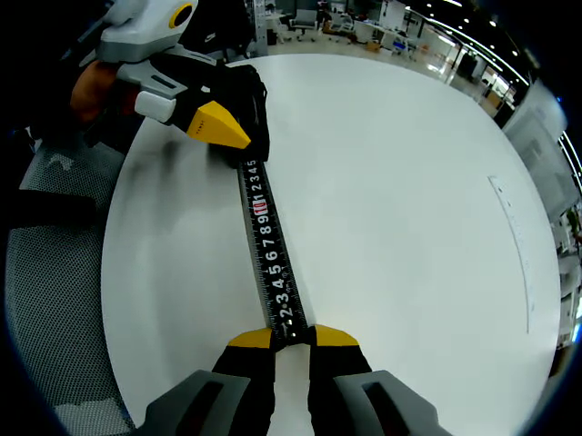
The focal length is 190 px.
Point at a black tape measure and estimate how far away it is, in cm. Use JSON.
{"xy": [275, 279], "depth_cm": 11.7}
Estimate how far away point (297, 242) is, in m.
0.151
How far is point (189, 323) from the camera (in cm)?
12.5
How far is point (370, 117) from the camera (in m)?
0.213
